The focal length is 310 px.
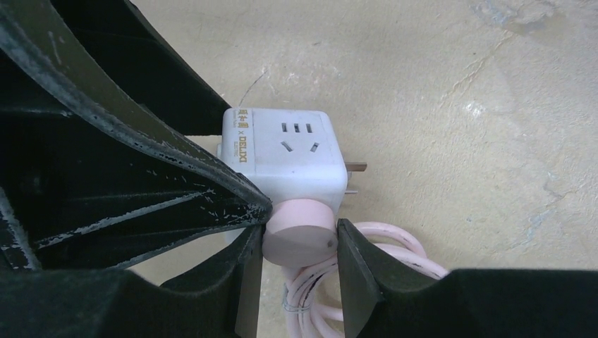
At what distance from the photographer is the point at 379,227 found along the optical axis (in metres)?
0.161

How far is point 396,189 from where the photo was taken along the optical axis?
0.641 feet

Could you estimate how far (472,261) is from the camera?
0.182 meters

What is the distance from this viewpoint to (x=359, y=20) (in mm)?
212

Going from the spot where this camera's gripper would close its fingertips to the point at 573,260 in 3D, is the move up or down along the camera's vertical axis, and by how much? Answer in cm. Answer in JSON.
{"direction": "down", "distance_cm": 2.3}

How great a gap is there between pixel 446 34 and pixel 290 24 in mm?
107

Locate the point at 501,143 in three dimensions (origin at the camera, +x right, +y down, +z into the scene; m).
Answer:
(0.119, -0.018, 0.184)

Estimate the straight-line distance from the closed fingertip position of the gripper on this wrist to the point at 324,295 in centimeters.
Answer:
7.6

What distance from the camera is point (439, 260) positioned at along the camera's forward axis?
186mm

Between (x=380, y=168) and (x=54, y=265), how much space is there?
0.549 feet

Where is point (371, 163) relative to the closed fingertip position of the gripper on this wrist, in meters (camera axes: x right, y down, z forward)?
(0.045, -0.032, 0.052)

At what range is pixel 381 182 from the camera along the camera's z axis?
0.198 meters

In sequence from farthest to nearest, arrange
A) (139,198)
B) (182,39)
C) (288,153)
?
(182,39)
(288,153)
(139,198)

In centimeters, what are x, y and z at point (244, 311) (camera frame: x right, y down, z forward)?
(-1.7, 4.0, 8.7)

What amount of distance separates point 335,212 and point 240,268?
0.067 m

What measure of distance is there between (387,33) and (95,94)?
18.9 centimetres

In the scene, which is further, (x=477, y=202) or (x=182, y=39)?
(x=182, y=39)

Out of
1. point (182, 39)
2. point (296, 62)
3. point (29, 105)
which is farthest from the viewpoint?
point (182, 39)

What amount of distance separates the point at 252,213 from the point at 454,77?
0.156m

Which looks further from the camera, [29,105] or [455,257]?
[455,257]

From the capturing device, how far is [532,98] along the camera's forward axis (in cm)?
18.3

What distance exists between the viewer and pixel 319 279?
0.152 metres

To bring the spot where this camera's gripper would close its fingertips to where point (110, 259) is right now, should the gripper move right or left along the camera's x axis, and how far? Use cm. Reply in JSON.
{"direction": "left", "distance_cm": 6.3}

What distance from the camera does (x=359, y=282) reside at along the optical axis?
0.086m

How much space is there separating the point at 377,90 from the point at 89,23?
6.22 inches

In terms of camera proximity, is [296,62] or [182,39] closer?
[296,62]

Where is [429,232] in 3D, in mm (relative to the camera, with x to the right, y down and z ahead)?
(77, 36, 189)
